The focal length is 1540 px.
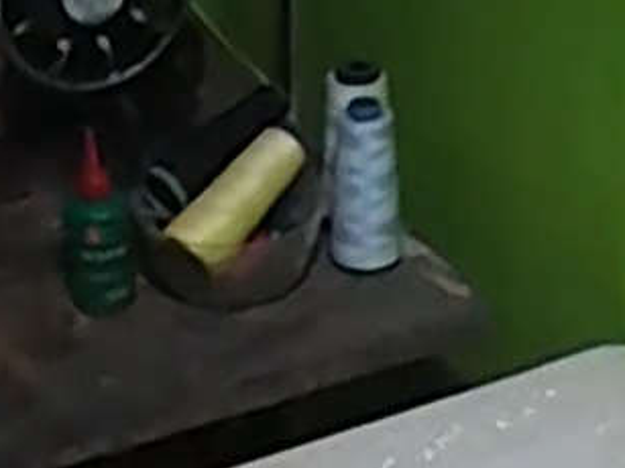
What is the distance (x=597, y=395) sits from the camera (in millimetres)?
862

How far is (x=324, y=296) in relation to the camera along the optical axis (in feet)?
3.144

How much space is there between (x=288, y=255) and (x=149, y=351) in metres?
0.107

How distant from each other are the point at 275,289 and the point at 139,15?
200 millimetres

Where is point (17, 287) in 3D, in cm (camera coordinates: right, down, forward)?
(-18.9, 3.5, 98.1)

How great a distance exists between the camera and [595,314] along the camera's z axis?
92.3 cm

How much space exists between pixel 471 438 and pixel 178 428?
172 mm

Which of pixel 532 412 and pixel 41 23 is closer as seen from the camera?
pixel 532 412

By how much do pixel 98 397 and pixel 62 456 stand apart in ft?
0.139

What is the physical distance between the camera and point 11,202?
1.040m

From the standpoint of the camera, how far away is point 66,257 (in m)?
0.938

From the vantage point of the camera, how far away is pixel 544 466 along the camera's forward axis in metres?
0.816

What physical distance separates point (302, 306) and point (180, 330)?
0.254 feet

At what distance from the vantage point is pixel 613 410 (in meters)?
0.851

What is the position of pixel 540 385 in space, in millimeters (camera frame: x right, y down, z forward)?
(126, 84, 876)

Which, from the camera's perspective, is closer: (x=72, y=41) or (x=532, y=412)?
(x=532, y=412)

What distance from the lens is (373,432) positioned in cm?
84.0

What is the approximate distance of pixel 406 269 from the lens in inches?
38.39

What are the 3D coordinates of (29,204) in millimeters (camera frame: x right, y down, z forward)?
(-190, -20, 1023)

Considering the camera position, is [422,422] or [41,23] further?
[41,23]

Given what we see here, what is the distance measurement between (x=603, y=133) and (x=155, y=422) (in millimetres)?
304
